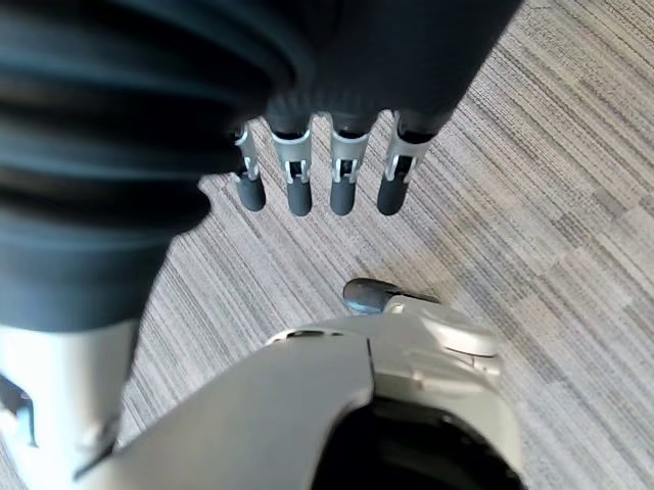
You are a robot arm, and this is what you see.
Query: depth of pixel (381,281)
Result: around 59.4 cm
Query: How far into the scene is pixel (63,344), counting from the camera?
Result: around 7.6 cm
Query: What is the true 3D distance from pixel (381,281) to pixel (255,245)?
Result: around 25.6 cm
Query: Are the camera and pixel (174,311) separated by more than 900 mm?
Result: no
